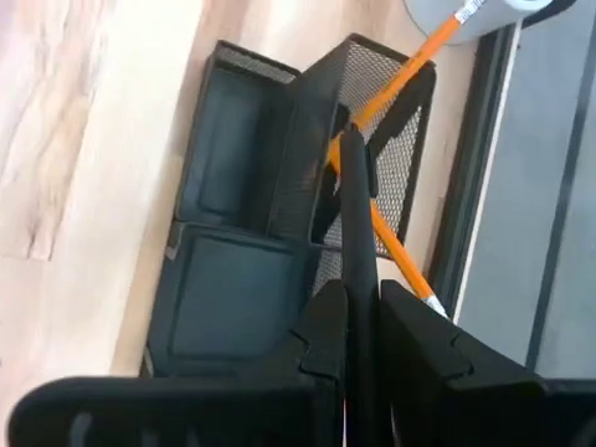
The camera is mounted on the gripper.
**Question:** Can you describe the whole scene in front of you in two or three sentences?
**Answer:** I'm looking down at a light wood-grain surface holding a black organizer with several compartments, some with mesh sides. Orange stick-like items and a dark object rest in or across the tall mesh compartment, while the other compartments in view look empty. A pale rounded object is partly visible at the top, a grey area with a dark edge runs along the right, and my black gripper fills the bottom of the view.

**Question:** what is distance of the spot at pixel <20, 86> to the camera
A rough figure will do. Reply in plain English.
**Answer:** Roughly 22 centimetres from the viewpoint.

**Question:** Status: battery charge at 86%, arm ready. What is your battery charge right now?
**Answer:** It's at 86%.

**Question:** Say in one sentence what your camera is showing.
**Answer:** A black desk organizer with mesh sides sits on a light wooden surface, with orange stick-like items lying in and across it and my dark gripper in the foreground.

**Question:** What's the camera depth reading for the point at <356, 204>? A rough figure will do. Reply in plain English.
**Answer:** I'd estimate 11 centimetres.

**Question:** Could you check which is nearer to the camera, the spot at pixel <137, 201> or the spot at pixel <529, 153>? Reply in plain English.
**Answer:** The spot at pixel <137, 201> is closer to the camera.

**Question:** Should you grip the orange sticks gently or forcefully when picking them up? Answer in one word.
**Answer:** Gently

